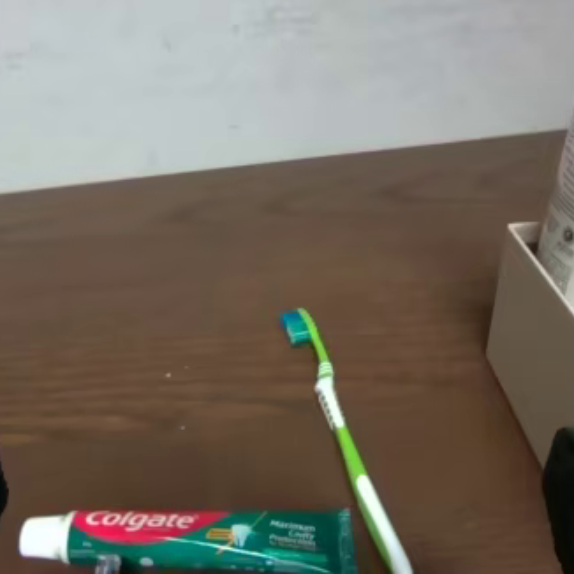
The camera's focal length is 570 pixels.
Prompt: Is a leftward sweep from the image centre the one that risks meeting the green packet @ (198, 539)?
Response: yes

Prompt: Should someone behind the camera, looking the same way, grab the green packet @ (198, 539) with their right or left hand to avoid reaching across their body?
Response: left

